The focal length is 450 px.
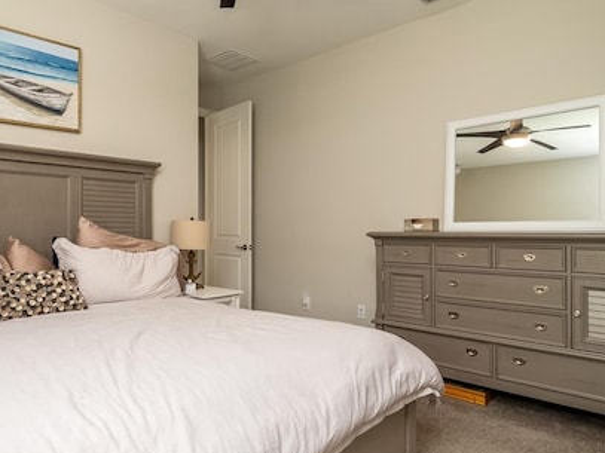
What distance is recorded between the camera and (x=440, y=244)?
9.82 feet

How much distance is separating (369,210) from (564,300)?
1.57m

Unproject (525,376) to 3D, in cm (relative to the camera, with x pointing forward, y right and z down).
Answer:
(270, 123, 84)

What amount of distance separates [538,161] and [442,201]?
66 centimetres

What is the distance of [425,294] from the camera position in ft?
10.0

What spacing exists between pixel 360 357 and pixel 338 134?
276 cm

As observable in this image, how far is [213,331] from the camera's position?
1.64 meters

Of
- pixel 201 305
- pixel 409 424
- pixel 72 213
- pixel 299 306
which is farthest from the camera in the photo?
pixel 299 306

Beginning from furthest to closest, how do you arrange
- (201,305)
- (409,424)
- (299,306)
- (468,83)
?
(299,306), (468,83), (201,305), (409,424)

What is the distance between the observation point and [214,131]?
462 cm

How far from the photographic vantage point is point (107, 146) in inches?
120

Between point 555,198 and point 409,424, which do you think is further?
point 555,198

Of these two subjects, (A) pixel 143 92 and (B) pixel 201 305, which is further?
(A) pixel 143 92

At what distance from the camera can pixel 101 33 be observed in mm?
3012

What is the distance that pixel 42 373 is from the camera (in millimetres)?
1088

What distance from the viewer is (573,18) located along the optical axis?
116 inches

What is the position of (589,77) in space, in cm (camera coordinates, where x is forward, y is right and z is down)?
(290, 170, -89)

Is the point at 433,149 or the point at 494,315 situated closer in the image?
the point at 494,315

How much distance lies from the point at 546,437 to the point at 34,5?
3.84 m

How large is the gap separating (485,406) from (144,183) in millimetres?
2692

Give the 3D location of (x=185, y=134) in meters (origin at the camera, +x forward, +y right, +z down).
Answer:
(3.57, -0.97, -0.76)

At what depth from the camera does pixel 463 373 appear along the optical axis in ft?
9.52

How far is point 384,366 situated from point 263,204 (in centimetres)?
309
